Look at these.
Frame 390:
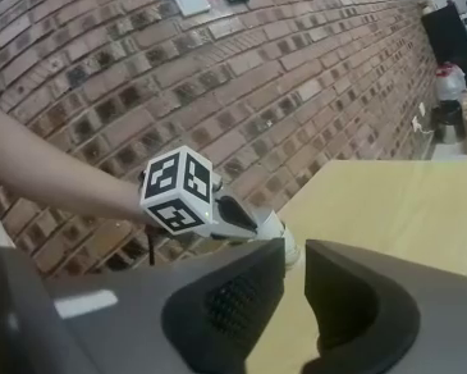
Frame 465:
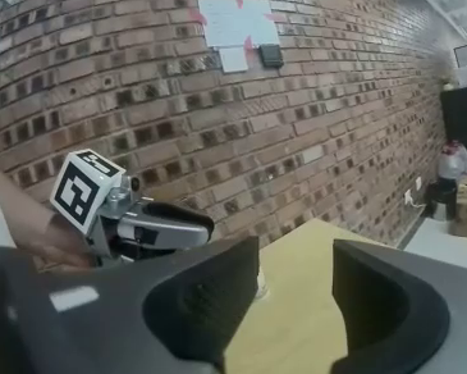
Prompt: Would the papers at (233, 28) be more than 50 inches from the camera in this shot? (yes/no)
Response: No

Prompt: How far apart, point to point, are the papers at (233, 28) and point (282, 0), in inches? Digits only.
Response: 12.1

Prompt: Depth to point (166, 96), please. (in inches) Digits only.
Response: 22.1

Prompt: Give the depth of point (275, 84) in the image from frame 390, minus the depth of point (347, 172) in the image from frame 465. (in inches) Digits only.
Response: -10.7

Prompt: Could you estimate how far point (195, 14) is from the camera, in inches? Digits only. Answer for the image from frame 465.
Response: 20.6

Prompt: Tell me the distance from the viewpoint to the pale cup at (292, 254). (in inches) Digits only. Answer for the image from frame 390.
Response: 14.9

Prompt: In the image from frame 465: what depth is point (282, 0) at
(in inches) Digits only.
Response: 22.9

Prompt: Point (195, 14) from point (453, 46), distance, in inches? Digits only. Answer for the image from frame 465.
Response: 178.5

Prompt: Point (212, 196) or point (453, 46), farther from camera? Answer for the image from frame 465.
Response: point (453, 46)

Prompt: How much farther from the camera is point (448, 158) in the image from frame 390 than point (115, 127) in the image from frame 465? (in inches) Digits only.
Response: 12.3

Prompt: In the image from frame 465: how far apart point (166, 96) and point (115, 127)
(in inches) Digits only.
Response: 6.8

